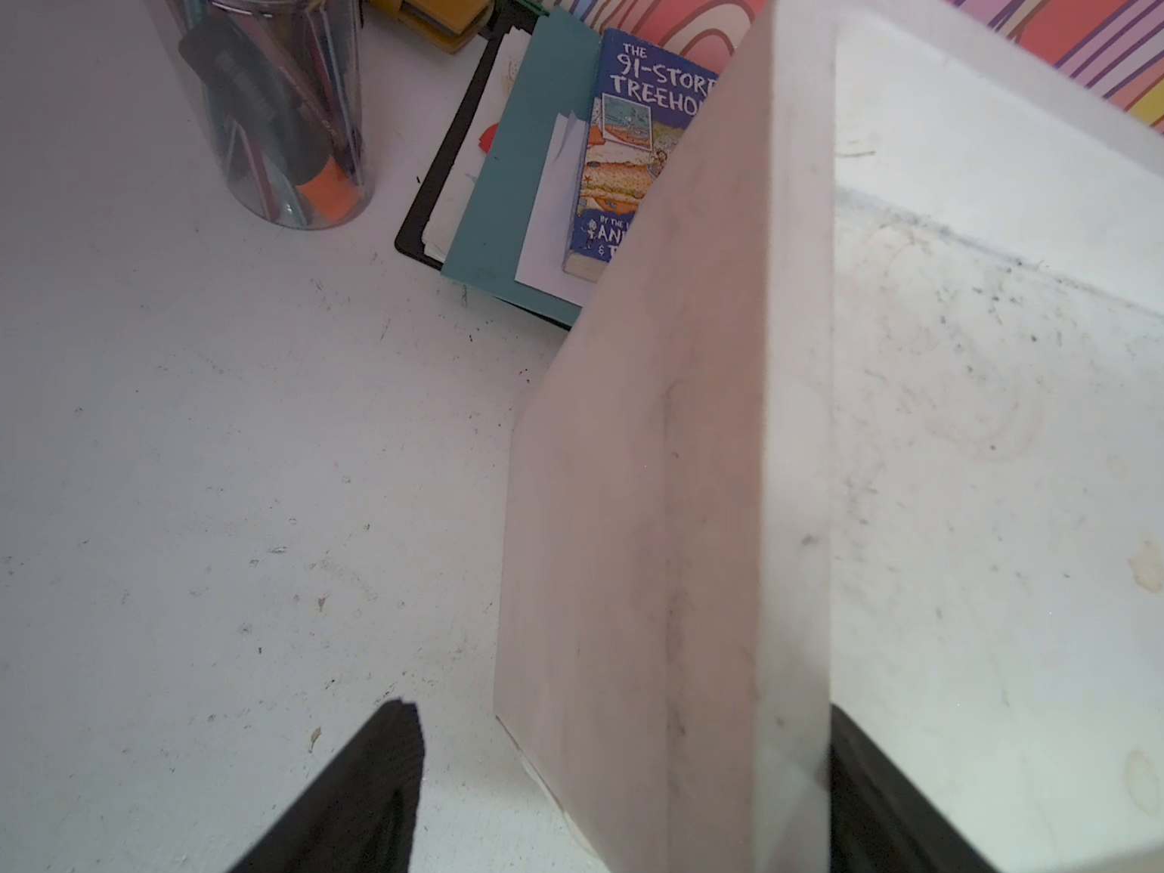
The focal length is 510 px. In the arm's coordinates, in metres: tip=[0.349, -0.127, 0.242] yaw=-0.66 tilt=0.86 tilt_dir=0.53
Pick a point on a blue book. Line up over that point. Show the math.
Blue book: pixel (626, 158)
Spot straight below the gripper: (470, 658)
Error right in the picture: about 0.074 m
Error up in the picture: about 0.314 m
Picture right, in the arm's axes = (cos(yaw), sin(yaw)) = (cos(-0.66), sin(-0.66)) = (0.790, -0.613)
Picture up, in the arm's axes = (-sin(yaw), cos(yaw)) = (0.613, 0.790)
Move = error right * picture right + error up * picture up = 0.074 * (0.790, -0.613) + 0.314 * (0.613, 0.790) = (0.251, 0.203) m
New position = tip + move = (0.349, -0.127) + (0.251, 0.203) = (0.600, 0.076) m
Distance to move = sqrt(0.251^2 + 0.203^2) = 0.323 m
Lined up before the move (within 0.02 m)? 0.323 >= 0.02, so no
